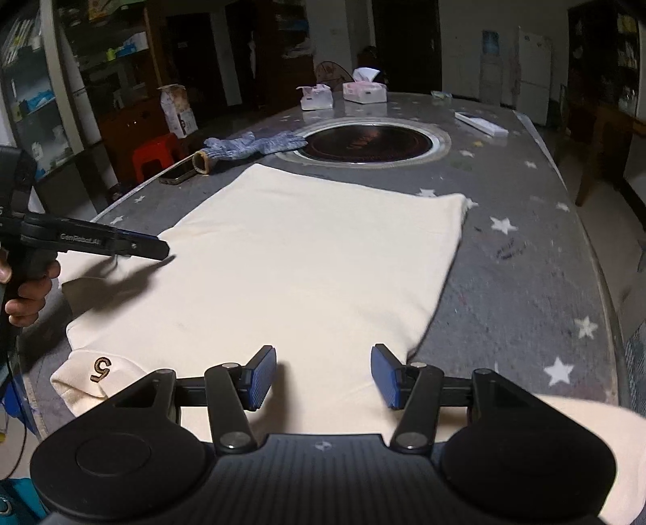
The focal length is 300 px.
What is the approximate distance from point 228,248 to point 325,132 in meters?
0.394

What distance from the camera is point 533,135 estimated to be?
0.510 m

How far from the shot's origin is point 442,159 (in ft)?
1.284

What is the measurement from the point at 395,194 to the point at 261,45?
400.7cm

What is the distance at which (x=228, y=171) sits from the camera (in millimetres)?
437

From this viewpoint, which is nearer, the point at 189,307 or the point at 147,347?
the point at 147,347

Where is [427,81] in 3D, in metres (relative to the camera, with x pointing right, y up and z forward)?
(1.609, 3.037, 3.678)

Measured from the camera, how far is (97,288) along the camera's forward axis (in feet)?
0.805

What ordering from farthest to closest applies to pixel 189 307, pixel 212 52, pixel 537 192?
pixel 212 52 → pixel 537 192 → pixel 189 307

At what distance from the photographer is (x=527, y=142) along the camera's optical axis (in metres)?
0.464

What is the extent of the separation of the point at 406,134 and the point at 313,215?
1.114 feet

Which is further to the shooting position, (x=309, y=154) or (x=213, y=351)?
(x=309, y=154)

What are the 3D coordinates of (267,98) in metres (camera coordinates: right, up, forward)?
(-0.726, 2.364, 3.363)

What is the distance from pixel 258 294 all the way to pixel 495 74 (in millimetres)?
4834

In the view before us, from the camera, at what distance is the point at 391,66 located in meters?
3.694

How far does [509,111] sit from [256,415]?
1.019 meters

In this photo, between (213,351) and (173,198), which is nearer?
(213,351)

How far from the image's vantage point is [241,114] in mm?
4062

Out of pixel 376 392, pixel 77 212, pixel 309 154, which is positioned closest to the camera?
pixel 376 392

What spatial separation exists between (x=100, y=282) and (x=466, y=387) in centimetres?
32.9

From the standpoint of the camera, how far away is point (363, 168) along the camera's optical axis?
1.262ft

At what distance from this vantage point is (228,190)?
352 millimetres

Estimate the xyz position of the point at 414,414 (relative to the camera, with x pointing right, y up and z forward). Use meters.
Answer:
(0.023, -0.034, 0.068)
